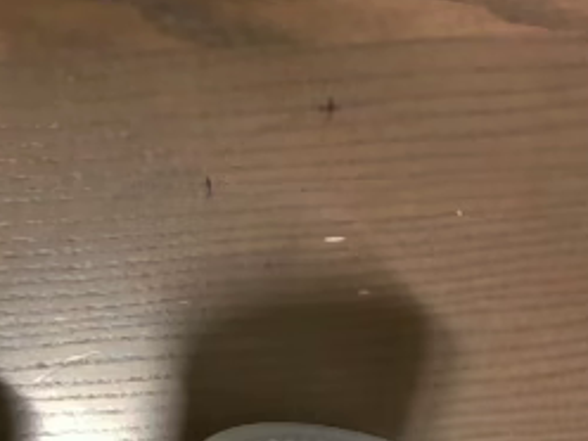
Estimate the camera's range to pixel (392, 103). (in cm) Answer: ~21.6 centimeters
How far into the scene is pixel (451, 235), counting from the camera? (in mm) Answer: ~227 millimeters
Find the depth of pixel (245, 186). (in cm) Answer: ~20.7 centimeters
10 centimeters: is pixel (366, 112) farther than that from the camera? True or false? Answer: True
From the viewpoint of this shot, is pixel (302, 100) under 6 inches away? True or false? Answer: False
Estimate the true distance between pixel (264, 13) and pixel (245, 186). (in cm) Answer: ~4.4 centimeters
